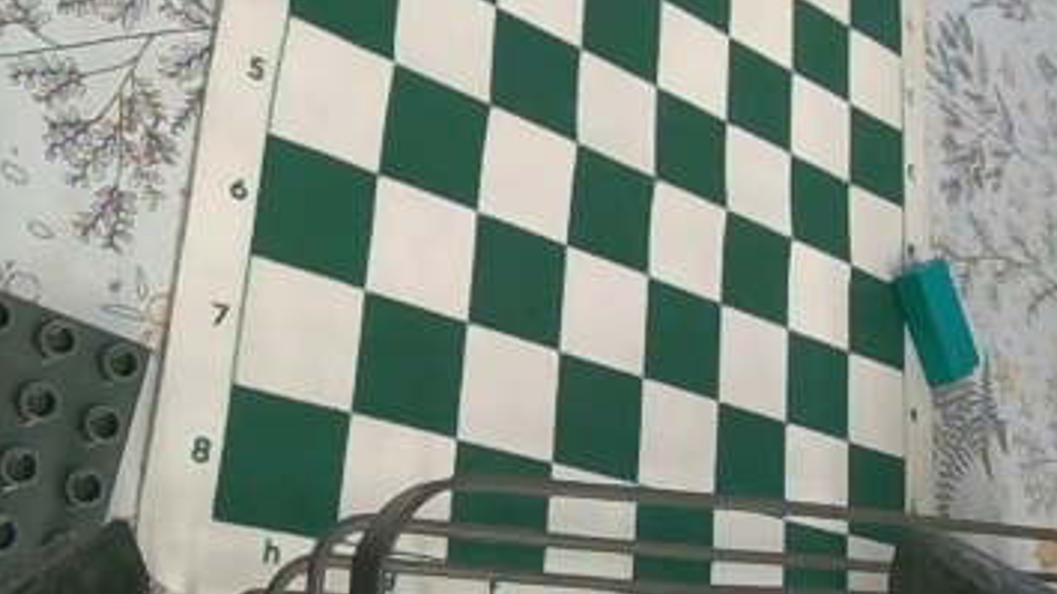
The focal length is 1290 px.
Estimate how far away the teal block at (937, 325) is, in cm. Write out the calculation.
True span: about 5.0 cm
Edges: (915, 270), (958, 378)
Span in the image = sqrt((958 - 915)^2 + (378 - 270)^2) = 116 px
Depth = focal length * true span / span in the image = 1290 * 5.0 / 116 = 55.6 cm
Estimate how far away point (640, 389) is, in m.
0.436
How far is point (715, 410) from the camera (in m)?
0.459
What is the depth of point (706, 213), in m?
0.475
